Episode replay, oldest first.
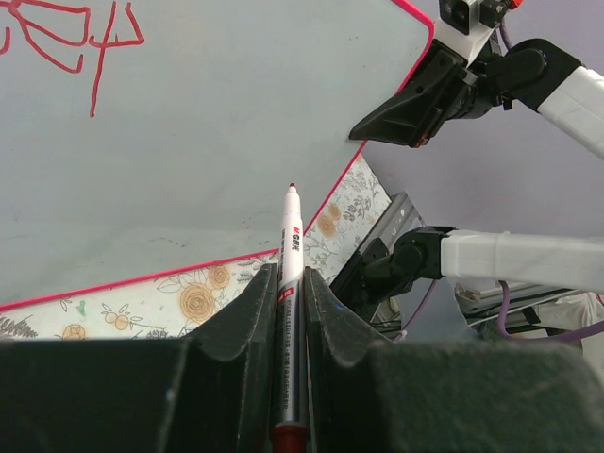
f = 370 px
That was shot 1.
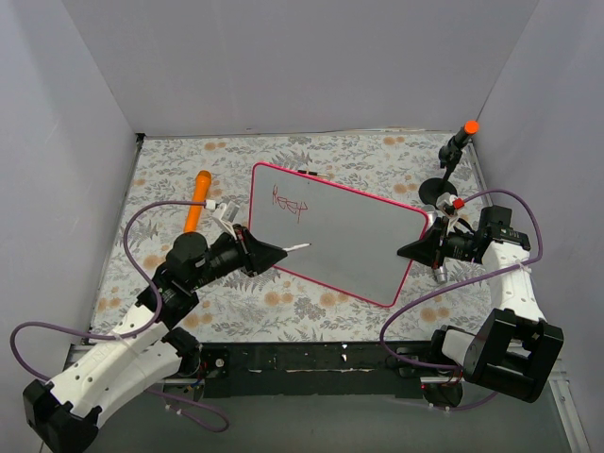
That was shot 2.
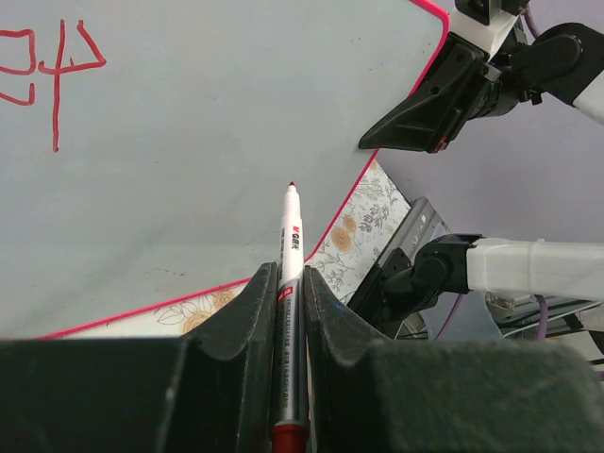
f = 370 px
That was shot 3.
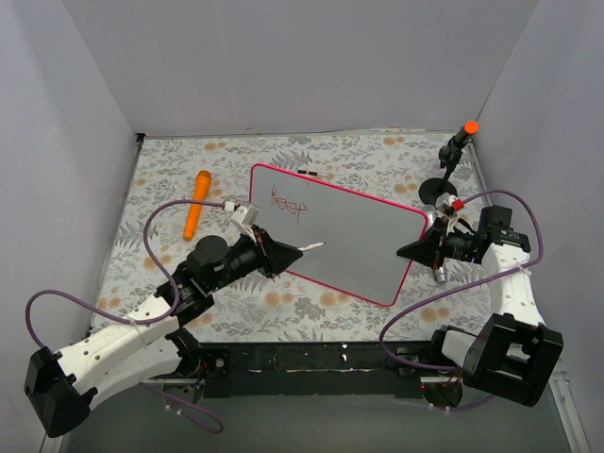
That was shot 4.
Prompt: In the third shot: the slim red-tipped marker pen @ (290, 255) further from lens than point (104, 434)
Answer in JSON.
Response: {"result": true}

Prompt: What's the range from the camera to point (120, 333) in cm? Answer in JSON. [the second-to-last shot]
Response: {"result_cm": 31.1}

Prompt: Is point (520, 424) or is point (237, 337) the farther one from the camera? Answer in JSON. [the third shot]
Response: {"result": "point (237, 337)"}

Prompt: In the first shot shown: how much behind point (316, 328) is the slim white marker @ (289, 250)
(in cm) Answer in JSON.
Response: {"result_cm": 6.3}

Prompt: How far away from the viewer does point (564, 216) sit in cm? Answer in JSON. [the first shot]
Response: {"result_cm": 67.4}

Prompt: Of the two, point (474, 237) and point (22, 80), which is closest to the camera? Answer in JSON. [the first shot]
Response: {"result": "point (22, 80)"}

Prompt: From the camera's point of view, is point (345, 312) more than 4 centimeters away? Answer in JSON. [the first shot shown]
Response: {"result": true}

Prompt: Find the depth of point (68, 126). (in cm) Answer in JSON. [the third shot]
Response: {"result_cm": 18.0}

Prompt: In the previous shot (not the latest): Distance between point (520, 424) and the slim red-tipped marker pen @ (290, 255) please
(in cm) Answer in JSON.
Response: {"result_cm": 11.6}

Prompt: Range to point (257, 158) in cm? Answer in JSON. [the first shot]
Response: {"result_cm": 32.0}

